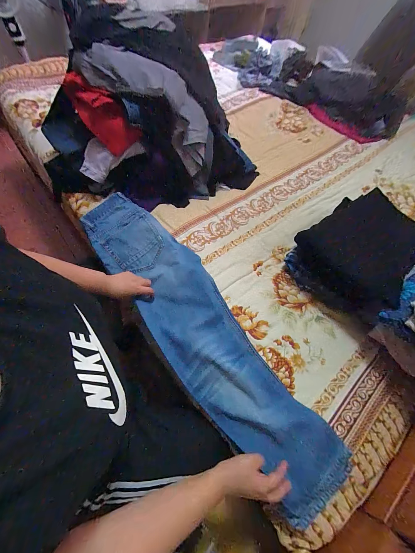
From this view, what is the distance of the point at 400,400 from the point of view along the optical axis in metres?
0.55

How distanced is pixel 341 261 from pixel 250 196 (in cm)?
38.7

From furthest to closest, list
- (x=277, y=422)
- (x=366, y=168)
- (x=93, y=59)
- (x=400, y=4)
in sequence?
(x=400, y=4)
(x=366, y=168)
(x=93, y=59)
(x=277, y=422)

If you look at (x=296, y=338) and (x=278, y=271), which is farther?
(x=278, y=271)

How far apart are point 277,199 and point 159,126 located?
0.47 metres

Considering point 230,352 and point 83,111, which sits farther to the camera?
point 83,111

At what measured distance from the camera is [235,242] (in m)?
0.74

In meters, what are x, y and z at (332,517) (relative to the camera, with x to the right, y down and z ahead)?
(0.242, 0.472, 0.426)

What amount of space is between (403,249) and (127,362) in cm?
76.6

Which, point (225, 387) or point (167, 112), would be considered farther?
point (167, 112)

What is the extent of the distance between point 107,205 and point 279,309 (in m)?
0.62

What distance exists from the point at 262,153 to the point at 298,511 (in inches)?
45.59

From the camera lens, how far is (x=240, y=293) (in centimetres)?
64.2

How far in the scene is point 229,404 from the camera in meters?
0.48

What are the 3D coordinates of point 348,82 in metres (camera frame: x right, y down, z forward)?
(0.785, -1.086, 1.325)

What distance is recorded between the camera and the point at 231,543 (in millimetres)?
497

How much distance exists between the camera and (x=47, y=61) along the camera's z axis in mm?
1001

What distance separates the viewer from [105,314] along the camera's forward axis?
21.23 inches

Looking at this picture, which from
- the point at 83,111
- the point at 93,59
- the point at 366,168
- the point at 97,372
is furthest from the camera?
the point at 366,168

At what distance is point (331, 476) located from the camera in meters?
0.43

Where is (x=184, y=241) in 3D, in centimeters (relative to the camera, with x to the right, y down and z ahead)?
(-7.6, -10.7, 69.3)

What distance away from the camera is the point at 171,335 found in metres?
0.55

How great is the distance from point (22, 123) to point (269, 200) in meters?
1.01
